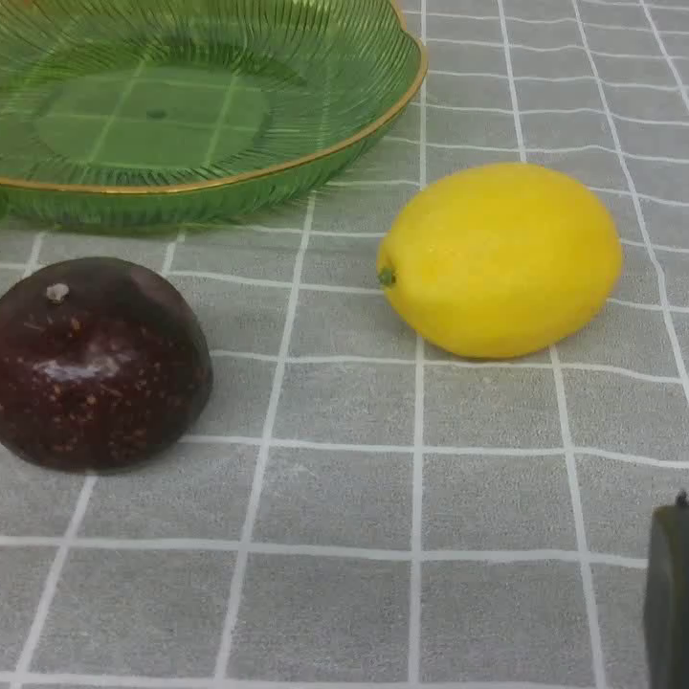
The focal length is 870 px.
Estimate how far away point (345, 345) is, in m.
0.32
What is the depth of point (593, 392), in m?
0.31
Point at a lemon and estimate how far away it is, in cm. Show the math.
Position in the image: (500, 258)
Endpoints: (400, 315), (602, 204)
Apparent size = sqrt((602 - 400)^2 + (315 - 204)^2) = 230 px
True size ≈ 7.9 cm
Distance from the camera = focal length * true size / apparent size = 870 * 7.9 / 230 = 29.9 cm
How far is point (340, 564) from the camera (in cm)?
24.9
